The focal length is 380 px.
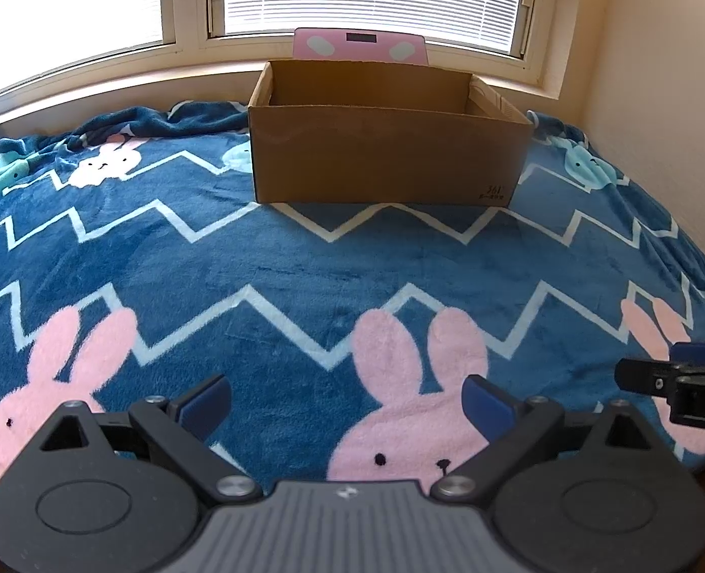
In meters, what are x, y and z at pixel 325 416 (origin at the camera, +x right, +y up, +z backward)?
(-0.019, -0.093, -0.258)

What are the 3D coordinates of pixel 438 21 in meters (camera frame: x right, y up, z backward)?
(0.192, 0.581, -0.661)

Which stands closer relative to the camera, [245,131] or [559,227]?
[559,227]

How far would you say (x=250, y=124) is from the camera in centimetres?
36.8

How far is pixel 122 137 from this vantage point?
0.60m

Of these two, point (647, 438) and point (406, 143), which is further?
point (406, 143)

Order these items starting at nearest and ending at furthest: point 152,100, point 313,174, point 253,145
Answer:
point 253,145 → point 313,174 → point 152,100

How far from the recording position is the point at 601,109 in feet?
2.08

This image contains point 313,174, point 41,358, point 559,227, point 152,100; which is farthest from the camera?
point 152,100

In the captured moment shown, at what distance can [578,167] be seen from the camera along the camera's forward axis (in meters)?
0.61

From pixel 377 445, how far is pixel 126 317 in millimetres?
249

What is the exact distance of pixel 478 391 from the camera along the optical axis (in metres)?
0.13

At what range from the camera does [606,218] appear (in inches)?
19.63

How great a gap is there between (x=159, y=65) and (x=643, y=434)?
91.6 centimetres

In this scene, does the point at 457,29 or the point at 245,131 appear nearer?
the point at 245,131

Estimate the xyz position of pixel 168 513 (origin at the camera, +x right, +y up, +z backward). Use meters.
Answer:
(-0.030, -0.038, -0.049)

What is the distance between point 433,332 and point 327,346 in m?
0.09

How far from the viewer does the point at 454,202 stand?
47.5cm

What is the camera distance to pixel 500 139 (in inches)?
15.96

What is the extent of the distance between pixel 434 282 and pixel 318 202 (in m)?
0.18

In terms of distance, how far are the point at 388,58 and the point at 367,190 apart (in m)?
0.37

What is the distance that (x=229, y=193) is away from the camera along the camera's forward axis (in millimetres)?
461

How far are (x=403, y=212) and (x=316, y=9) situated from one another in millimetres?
537
